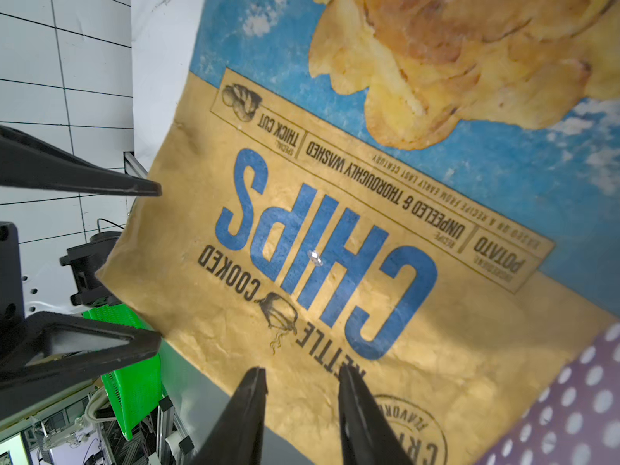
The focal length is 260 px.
Q: What's the distance between pixel column 564, row 38 and pixel column 407, row 67 (centimeters)? No need to be exact.
A: 5
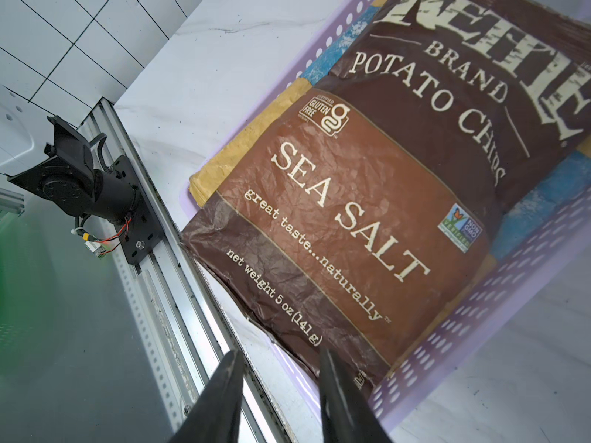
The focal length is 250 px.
Q: What's the distance between pixel column 321, row 35 and pixel column 267, row 119 (centimeters)? No need to be exact.
A: 11
